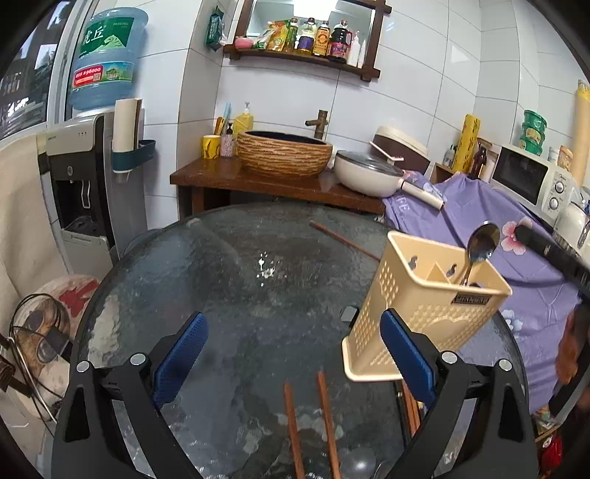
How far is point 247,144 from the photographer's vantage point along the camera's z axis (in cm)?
72.9

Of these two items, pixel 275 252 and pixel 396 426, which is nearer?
pixel 396 426

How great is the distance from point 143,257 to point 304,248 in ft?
0.995

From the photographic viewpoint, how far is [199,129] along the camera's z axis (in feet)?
2.782

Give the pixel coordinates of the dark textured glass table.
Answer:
(229, 265)

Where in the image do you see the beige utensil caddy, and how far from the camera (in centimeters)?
(423, 306), 14.8 centimeters

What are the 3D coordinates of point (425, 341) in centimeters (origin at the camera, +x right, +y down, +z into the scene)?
(5.3, 3.8, 7.5)

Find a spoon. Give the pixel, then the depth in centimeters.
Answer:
[479, 247], 18.2 centimeters

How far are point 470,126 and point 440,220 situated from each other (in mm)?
697

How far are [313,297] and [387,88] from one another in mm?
1177

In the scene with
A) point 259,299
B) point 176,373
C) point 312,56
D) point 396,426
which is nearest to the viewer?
point 176,373

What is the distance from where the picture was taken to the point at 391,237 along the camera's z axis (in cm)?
18.6

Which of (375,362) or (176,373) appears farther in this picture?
(375,362)

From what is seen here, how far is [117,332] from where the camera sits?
203 mm

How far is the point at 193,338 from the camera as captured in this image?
89 mm

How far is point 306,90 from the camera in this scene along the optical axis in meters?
0.931

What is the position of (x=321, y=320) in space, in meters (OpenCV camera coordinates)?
(0.037, 0.099, 0.296)

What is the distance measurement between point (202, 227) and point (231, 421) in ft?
1.213

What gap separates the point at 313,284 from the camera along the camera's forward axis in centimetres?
35.6

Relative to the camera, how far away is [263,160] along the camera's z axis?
0.738 meters
